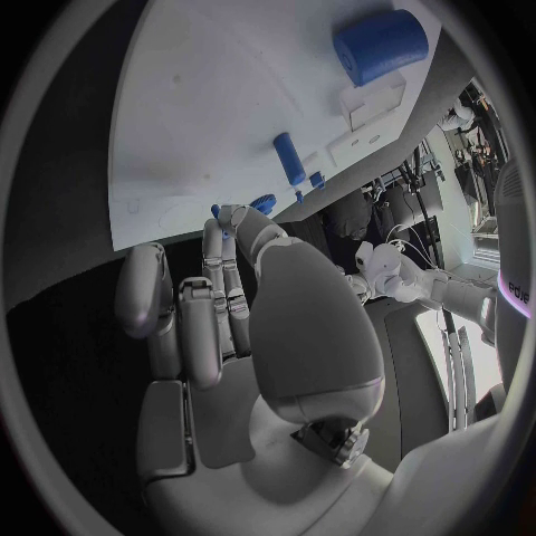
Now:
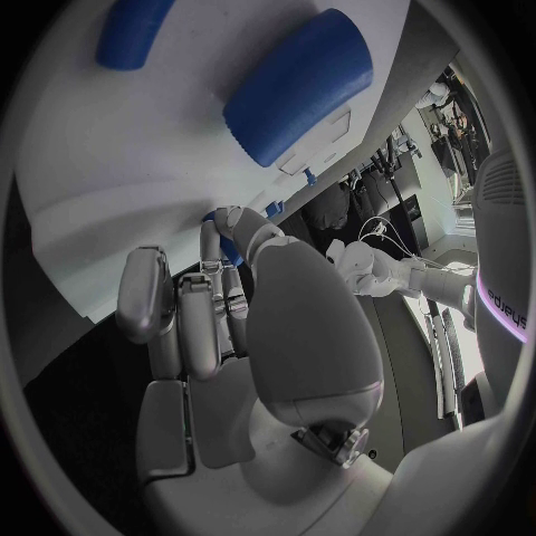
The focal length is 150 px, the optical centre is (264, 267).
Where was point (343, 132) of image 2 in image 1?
[396, 104]
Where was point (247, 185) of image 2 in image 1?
[310, 132]
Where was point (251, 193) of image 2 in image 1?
[309, 146]
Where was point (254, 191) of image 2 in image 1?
[311, 144]
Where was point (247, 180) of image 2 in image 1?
[313, 125]
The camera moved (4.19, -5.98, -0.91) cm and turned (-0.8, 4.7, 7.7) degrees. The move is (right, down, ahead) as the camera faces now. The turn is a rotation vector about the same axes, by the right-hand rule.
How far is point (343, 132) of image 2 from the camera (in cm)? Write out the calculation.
Match in image 1: (396, 104)
Lens distortion: too large to triangulate
Estimated depth ≈ 10.0 cm
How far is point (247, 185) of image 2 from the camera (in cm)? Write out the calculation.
Match in image 1: (310, 132)
Lens distortion: too large to triangulate
Estimated depth ≈ 14.9 cm
